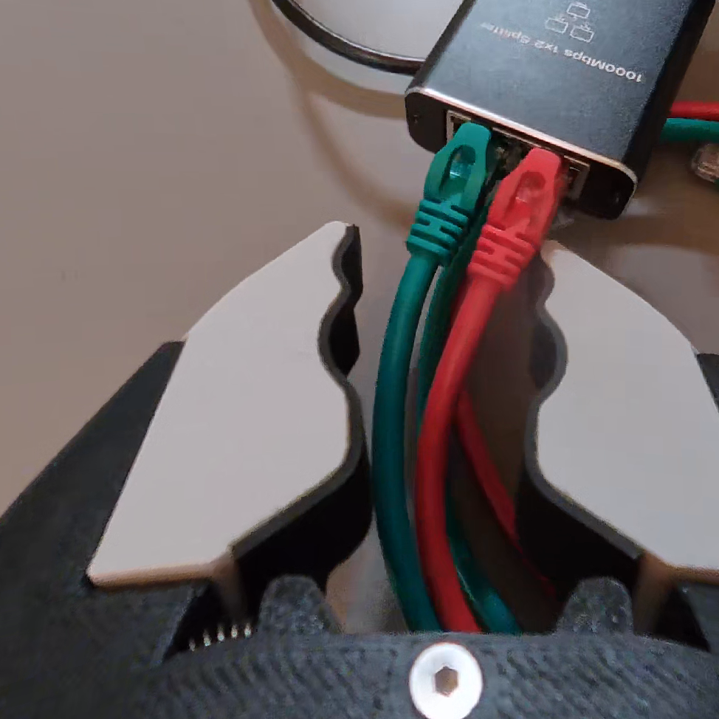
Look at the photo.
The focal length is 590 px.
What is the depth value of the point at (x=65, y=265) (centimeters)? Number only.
17.8
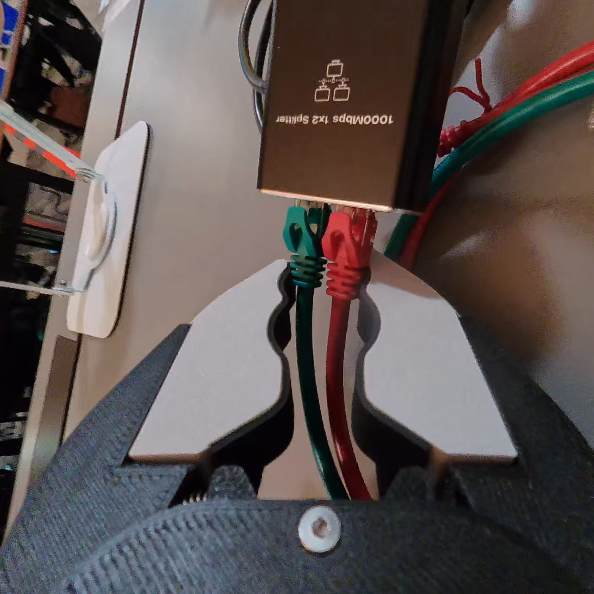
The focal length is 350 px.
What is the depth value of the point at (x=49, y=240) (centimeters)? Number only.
373.0
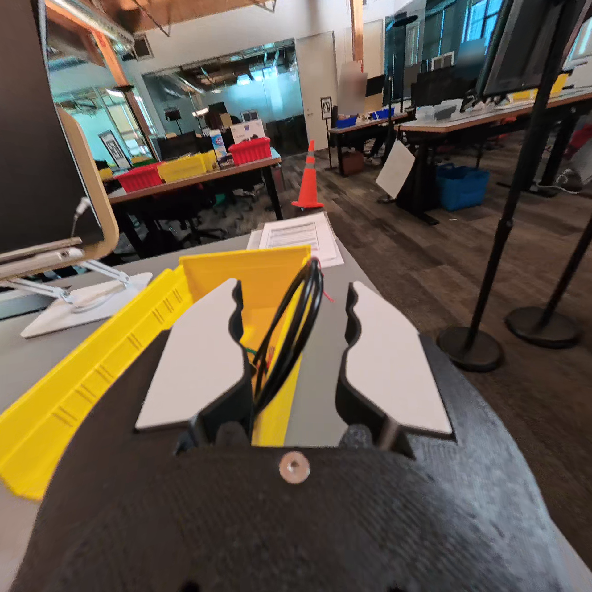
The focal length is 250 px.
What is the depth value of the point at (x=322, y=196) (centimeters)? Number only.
344.9
